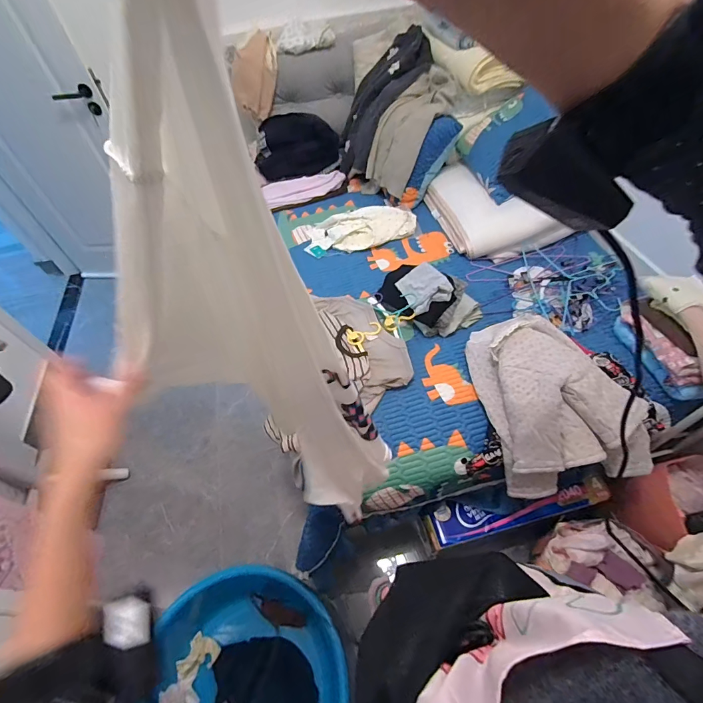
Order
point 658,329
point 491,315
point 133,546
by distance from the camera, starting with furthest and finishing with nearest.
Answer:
point 133,546 → point 491,315 → point 658,329

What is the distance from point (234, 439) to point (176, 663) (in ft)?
2.298

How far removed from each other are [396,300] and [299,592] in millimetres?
900

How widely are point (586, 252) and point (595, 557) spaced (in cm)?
94.7

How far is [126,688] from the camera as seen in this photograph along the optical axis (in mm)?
255

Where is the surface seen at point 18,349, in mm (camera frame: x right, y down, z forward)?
(-1430, -7, 1605)

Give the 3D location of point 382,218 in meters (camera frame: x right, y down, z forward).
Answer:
(0.118, -0.505, 1.423)

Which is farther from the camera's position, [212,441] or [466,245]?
[212,441]

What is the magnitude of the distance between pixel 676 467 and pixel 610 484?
7.67 inches

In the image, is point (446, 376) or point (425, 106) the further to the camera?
point (425, 106)

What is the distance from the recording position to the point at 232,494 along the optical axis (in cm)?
142.1

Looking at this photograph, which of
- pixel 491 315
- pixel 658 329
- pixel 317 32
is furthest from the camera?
pixel 317 32

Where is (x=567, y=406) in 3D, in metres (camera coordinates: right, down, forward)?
(0.503, 0.128, 0.871)

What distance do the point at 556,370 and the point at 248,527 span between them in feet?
3.772

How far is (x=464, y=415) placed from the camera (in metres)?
0.985

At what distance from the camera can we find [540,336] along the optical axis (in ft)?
3.159

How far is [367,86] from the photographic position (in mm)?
1563

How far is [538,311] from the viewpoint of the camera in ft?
3.762

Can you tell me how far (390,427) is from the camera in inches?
39.26

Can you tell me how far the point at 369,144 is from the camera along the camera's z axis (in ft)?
5.014

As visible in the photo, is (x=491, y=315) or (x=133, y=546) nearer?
(x=491, y=315)

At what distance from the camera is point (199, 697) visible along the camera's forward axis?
1036mm

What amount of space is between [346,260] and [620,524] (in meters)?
1.169
